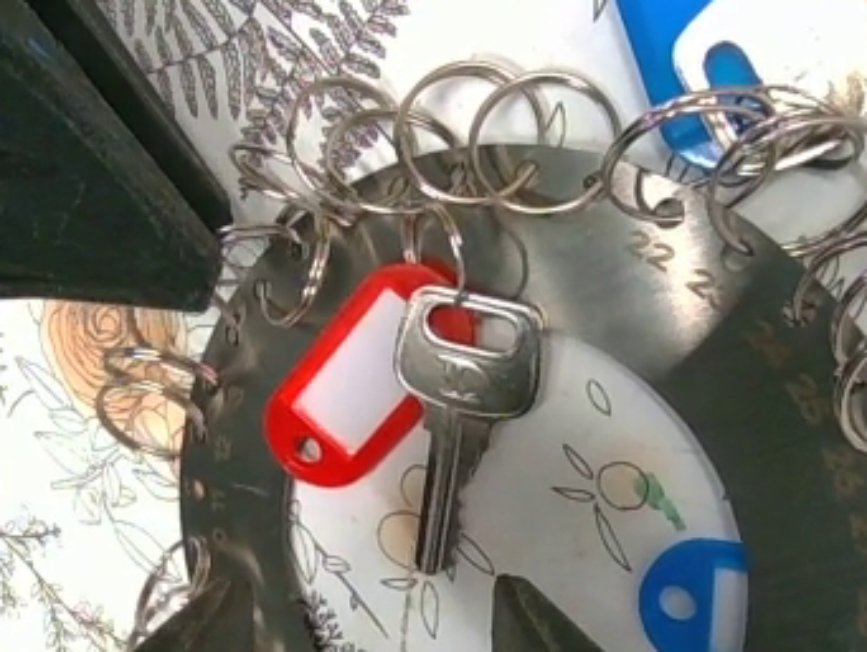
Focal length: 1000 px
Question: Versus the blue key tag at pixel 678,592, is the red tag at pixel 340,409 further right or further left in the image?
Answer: left

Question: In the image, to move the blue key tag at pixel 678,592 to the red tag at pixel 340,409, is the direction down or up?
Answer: up

